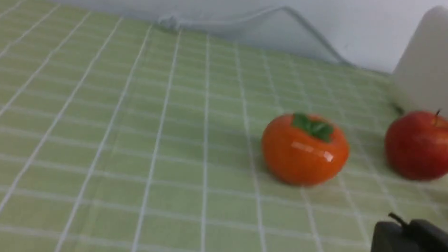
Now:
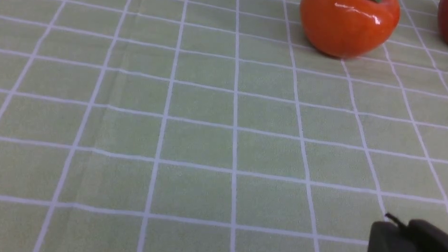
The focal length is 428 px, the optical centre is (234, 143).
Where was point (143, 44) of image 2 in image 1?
[117, 176]
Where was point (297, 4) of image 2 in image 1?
[259, 138]
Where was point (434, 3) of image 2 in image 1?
[382, 135]
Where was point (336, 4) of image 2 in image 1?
[292, 143]
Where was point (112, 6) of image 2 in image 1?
[89, 142]
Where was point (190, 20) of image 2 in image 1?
[162, 153]
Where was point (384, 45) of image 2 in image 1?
[339, 175]
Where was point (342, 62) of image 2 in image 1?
[302, 190]
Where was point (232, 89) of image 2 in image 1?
[200, 217]
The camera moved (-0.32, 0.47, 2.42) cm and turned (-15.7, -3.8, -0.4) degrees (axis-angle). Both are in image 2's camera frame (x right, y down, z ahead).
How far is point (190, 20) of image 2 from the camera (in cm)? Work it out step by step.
In image 1: (162, 153)
Lens distortion: small
Corrected for the turn = (162, 153) rotated by (15.7, 3.8, 0.4) degrees = (190, 33)
Parallax in y = 33 - 20 = 13 px
Pixels from centre = 33 - 143 = -110 px
Depth = (focal length * move down - pixels from centre * move ahead) / parallax = (428 * 0.47 - (-110) * 2.42) / 13 = (201.16 - (-266.2)) / 13 = 467.36 / 13 = 36.0 cm
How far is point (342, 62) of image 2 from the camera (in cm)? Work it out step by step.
In image 1: (302, 190)
Lens distortion: small
Corrected for the turn = (302, 190) rotated by (15.7, 3.8, 0.4) degrees = (332, 72)
Parallax in x = 332 - 342 = -10 px
Pixels from centre = 332 - 234 = 98 px
Depth = (focal length * move right - pixels from centre * move ahead) / parallax = (428 * (-0.32) - 98 * 2.42) / (-10) = (-136.96 - 237.16) / (-10) = -374.12 / (-10) = 37.4 cm
